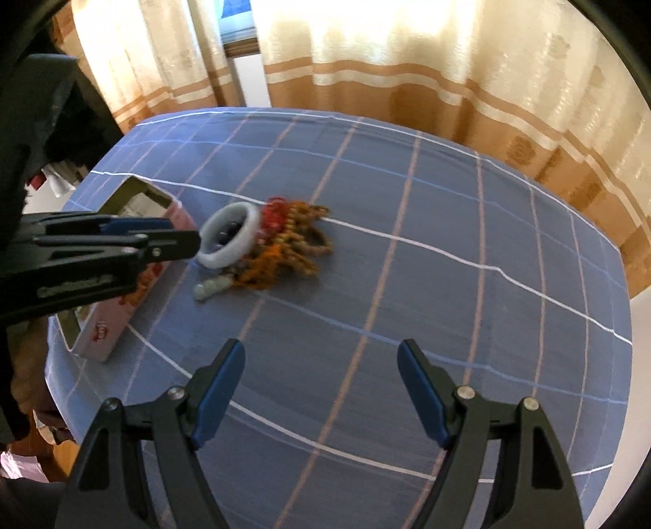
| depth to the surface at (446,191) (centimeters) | 24.0 |
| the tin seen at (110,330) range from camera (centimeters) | 18.3 |
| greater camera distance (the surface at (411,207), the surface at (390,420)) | surface at (411,207) |
